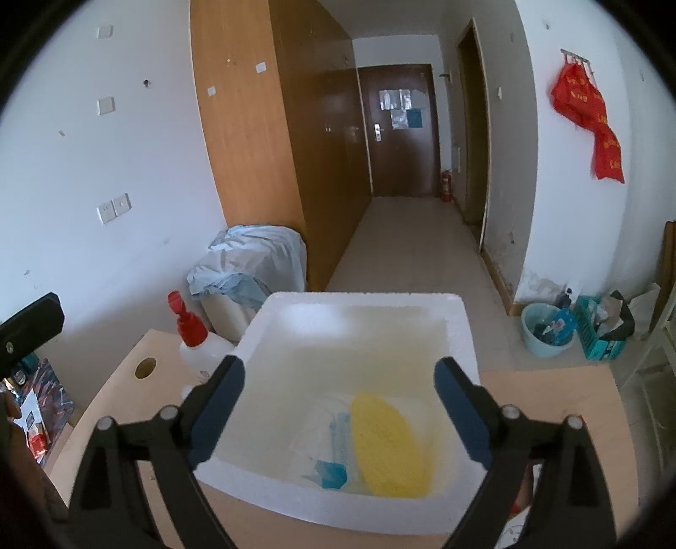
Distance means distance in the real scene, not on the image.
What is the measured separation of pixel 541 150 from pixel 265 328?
1.344 m

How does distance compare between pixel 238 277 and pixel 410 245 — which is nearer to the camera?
pixel 238 277

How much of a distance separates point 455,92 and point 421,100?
741mm

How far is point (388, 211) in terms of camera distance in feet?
10.179

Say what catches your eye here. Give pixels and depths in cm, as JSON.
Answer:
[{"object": "white foam box", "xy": [367, 304], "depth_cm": 21.5}]

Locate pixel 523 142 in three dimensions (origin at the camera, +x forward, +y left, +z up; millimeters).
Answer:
(935, -965, 761)

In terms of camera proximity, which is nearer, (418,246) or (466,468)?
(466,468)

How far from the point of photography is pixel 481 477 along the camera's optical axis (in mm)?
85

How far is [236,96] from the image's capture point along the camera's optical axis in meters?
1.085

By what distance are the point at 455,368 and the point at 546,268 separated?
1522mm

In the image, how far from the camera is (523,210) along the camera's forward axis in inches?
43.33

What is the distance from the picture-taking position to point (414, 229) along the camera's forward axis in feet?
8.400

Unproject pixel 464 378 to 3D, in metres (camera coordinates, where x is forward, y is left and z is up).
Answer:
(0.082, -0.045, -0.033)

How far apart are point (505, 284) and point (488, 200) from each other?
27.99 inches

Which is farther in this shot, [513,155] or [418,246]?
[418,246]

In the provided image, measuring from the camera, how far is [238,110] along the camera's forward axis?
1.139m

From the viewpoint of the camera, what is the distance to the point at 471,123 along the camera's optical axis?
1.853 m

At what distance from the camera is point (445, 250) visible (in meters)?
2.128
